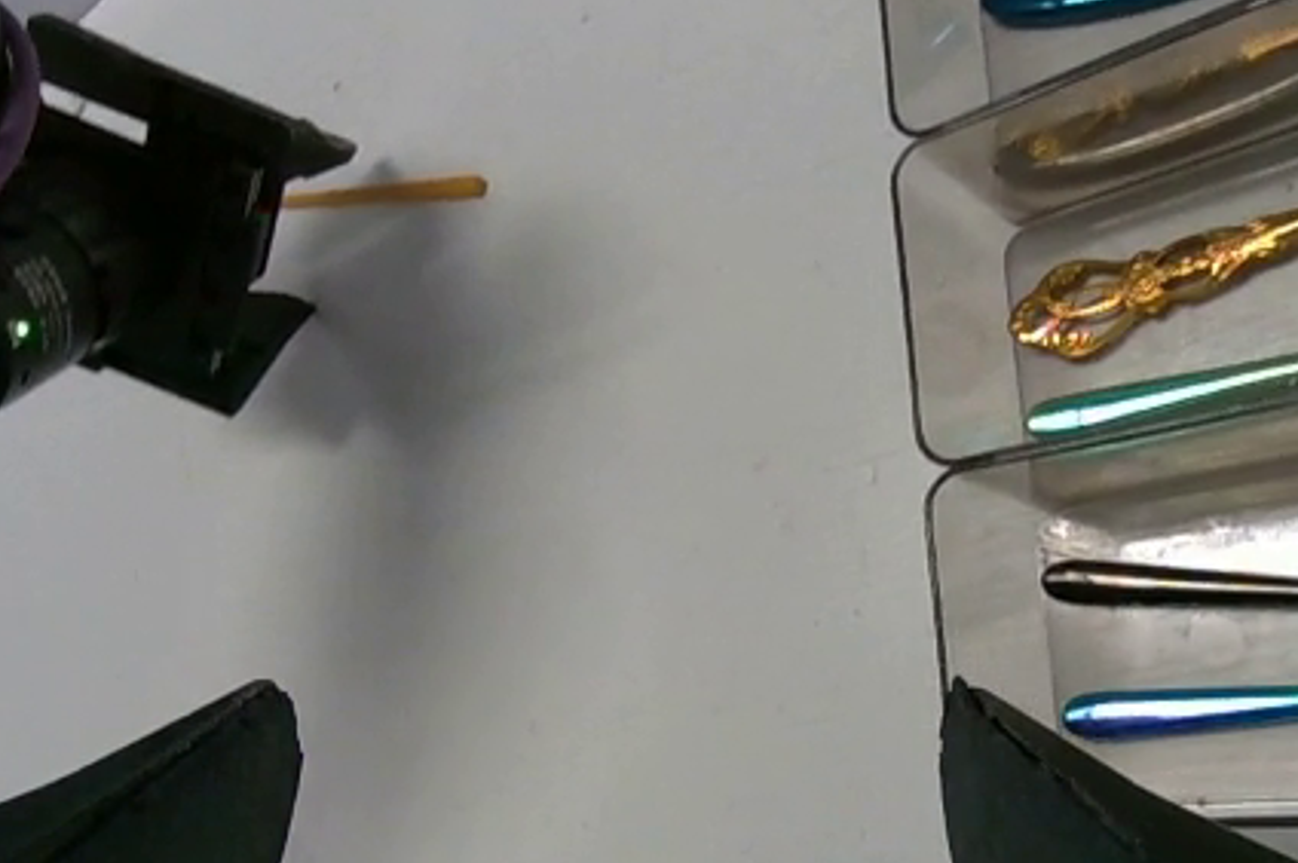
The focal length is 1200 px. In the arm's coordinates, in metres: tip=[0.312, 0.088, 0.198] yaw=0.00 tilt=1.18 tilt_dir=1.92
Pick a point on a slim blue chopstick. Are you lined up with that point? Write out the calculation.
Slim blue chopstick: at (1112, 711)
Where the gripper would land if lowered straight down: (1133, 745)
Gap right in the picture ≈ -0.004 m
Gap up in the picture ≈ 0.008 m
Picture right, in the arm's axes = (cos(yaw), sin(yaw)) = (cos(0.00), sin(0.00)) = (1.000, 0.000)
Picture up, in the arm's axes = (-sin(yaw), cos(yaw)) = (0.000, 1.000)
Move = gap right × picture right + gap up × picture up = -0.004 × (1.000, 0.000) + 0.008 × (0.000, 1.000) = (-0.004, 0.008) m
New position = tip + move = (0.312, 0.088) + (-0.004, 0.008) = (0.308, 0.096) m
Distance to move = √((-0.004)² + 0.008²) = 0.009 m
Lined up (within 0.02 m)? 0.009 < 0.02, so yes
